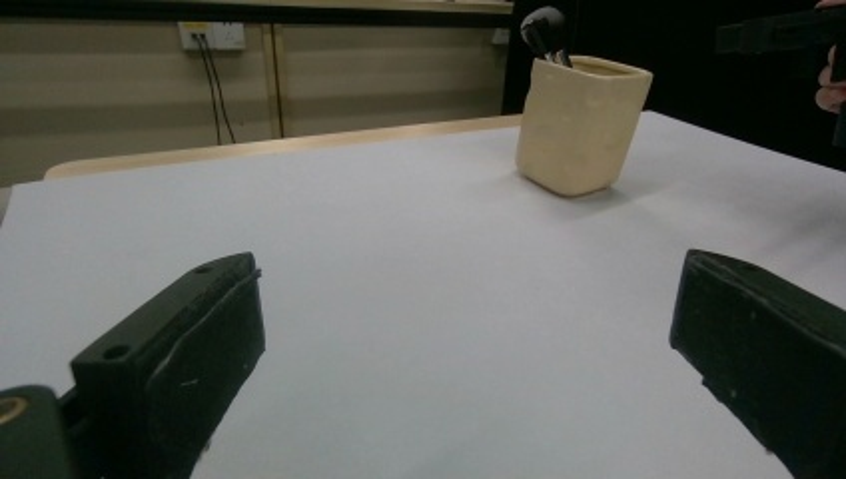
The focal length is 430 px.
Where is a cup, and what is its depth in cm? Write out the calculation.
Position in the image: (581, 124)
Opposite edges: (524, 112), (629, 139)
Size in pixels = sqrt((629 - 524)^2 + (139 - 112)^2) = 108 px
Actual size ≈ 9.4 cm
Distance from the camera = focal length * actual size / size in pixels = 430 * 9.4 / 108 = 37.4 cm
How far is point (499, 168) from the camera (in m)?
0.443
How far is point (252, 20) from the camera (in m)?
0.964
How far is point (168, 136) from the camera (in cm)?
130.7
